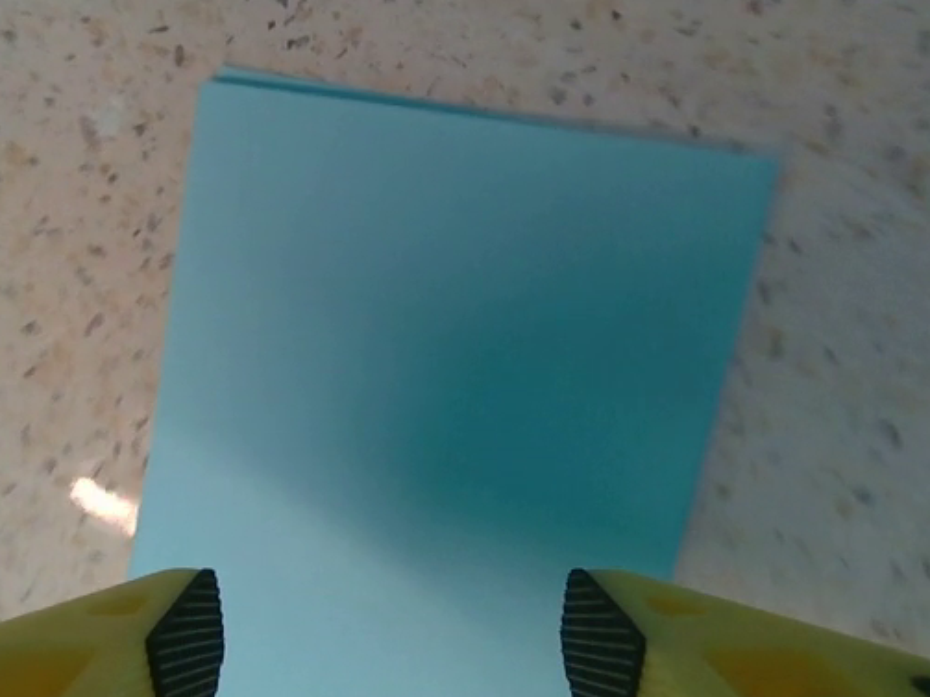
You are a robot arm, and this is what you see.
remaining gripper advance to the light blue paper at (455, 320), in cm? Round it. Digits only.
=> 4
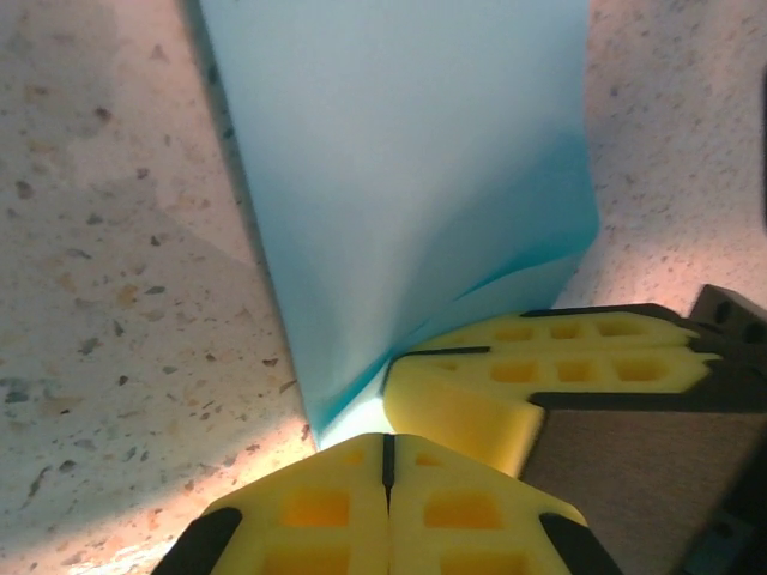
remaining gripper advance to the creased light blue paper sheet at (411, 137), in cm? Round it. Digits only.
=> 3
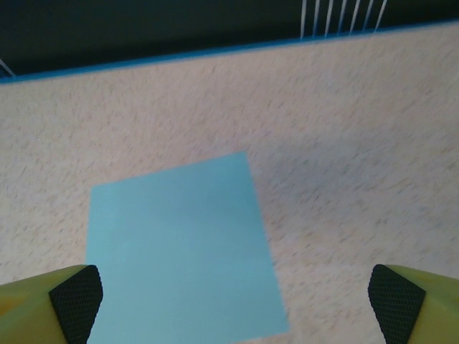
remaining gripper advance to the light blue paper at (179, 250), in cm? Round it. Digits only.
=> 15
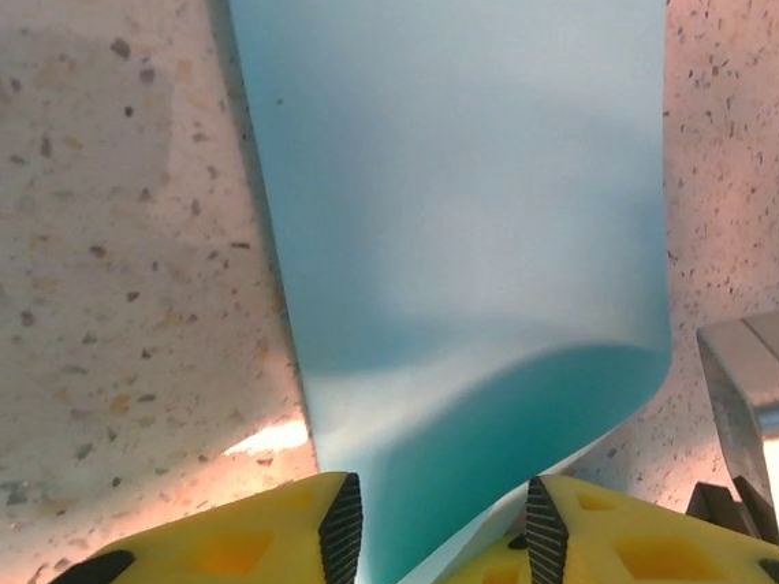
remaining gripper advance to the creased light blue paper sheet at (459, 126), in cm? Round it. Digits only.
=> 5
